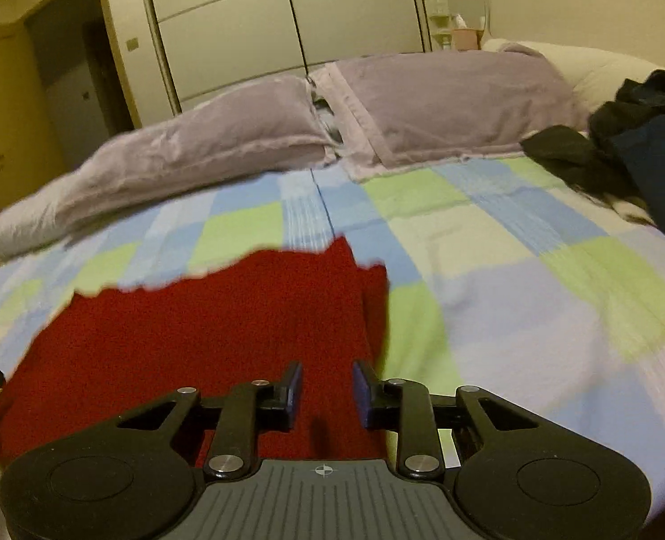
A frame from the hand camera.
How far back from the lens is the spot at x=162, y=450? Answer: 5 centimetres
How far back from the lens is the spot at x=110, y=114? Answer: 221 centimetres
How far back from the lens is the spot at x=564, y=173? Answer: 46 centimetres
How far back from the lens is the spot at x=91, y=130? Answer: 219 centimetres
How far back from the lens is the spot at x=204, y=80? Answer: 175 centimetres
How far back from the lens is the spot at x=576, y=211? Answer: 39 centimetres
depth from camera for the spot at x=526, y=368 Answer: 21 centimetres
